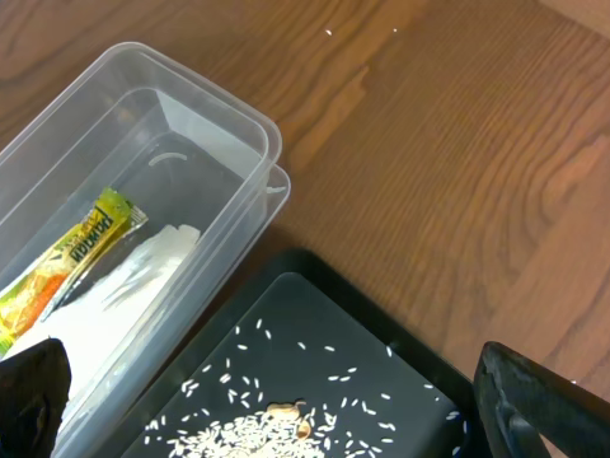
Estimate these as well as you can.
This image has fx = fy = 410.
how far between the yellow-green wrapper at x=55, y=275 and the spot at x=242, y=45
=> 25.6 centimetres
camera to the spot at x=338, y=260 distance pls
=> 31.8 centimetres
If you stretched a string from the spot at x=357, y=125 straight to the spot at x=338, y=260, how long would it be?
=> 11.9 centimetres
